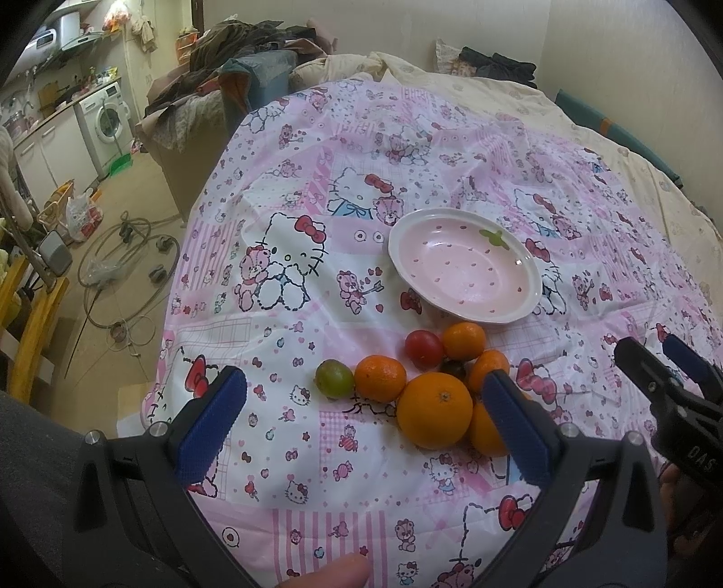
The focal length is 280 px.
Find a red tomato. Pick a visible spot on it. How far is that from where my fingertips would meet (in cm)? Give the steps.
Where the fingertips would meet: at (362, 363), depth ≈ 13.1 cm
Red tomato: at (423, 346), depth ≈ 24.4 cm
Ahead = object depth - fingertip depth = 24.4 - 13.1 = 11.3 cm
Right of the fingertips ≈ 5.4 cm
Down from the fingertips ≈ 1.5 cm
Straight-line distance = sqrt(ahead^2 + right^2 + down^2) = sqrt(11.3^2 + 5.4^2 + 1.5^2) = 12.6 cm
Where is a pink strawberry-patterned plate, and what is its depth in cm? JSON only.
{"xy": [468, 266], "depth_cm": 34.0}
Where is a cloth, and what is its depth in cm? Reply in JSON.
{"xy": [284, 282], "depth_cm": 27.3}
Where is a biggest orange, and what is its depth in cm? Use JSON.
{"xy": [435, 403], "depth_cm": 19.1}
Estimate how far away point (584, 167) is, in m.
0.59
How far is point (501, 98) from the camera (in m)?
0.93
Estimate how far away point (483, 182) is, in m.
0.46
